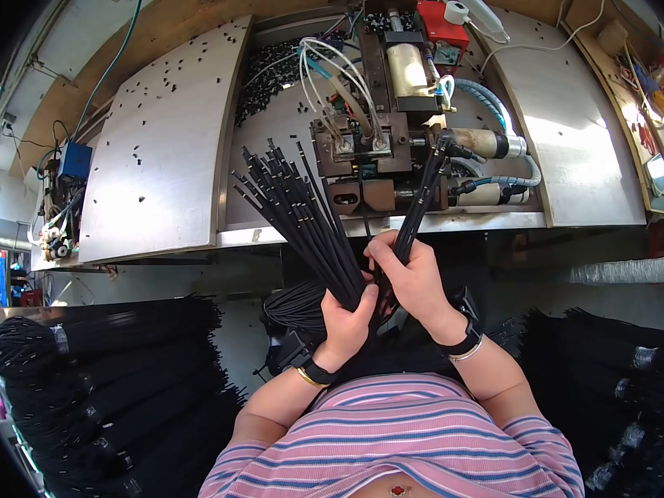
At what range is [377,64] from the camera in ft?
0.957

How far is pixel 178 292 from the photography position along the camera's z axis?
1.116 metres

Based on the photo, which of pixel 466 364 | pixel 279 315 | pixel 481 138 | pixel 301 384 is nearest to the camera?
pixel 481 138

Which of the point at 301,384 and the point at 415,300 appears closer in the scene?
the point at 415,300

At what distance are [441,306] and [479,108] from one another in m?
0.427

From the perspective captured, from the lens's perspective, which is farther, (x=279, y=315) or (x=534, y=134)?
(x=279, y=315)

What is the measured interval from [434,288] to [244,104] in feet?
1.758

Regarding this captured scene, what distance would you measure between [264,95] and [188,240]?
36.3 centimetres

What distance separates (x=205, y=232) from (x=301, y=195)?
204 mm

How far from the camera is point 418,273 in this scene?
264 mm

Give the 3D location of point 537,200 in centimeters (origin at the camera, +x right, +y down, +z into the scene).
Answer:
(34.4, -8.4, 32.0)

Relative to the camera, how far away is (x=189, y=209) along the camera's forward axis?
1.188ft

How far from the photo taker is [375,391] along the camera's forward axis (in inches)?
13.15

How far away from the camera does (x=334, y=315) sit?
1.031ft

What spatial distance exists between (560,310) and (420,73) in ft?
4.206

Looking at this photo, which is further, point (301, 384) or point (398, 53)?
point (301, 384)

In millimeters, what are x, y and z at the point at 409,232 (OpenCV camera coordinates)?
(82, -18, 259)

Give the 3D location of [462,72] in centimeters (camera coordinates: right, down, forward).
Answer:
(29.3, -41.4, 42.7)

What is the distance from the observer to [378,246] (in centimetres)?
27.8

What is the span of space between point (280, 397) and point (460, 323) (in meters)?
0.273

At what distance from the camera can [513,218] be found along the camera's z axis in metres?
0.293

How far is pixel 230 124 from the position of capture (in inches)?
15.75

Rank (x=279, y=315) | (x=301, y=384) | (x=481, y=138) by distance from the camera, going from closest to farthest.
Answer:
(x=481, y=138) < (x=301, y=384) < (x=279, y=315)
